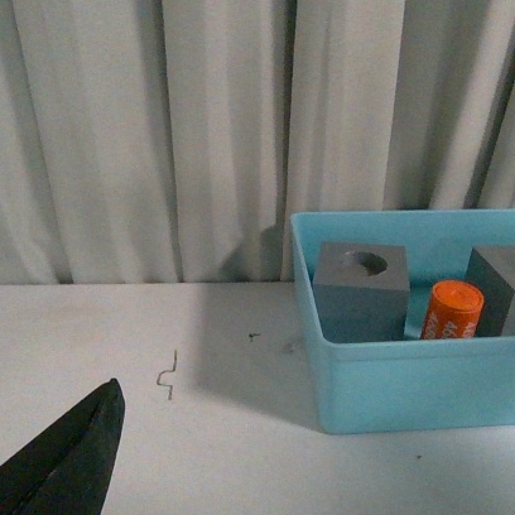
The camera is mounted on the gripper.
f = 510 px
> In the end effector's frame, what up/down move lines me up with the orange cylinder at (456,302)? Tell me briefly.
The gripper should go 6.4 inches down.
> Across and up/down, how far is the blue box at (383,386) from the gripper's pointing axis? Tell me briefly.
Shift 3.1 inches to the right and 7.8 inches down.
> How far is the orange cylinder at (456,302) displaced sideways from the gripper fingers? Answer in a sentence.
Taken left-right from the claw, the orange cylinder at (456,302) is located 5.9 inches to the right.
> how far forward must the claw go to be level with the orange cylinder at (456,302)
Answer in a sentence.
The fingertips would come level with the orange cylinder at (456,302) after a forward move of 11.3 inches.
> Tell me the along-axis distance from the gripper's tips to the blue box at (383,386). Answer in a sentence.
In the pointing direction, the distance still to close between the jaws and the blue box at (383,386) is 8.7 inches.
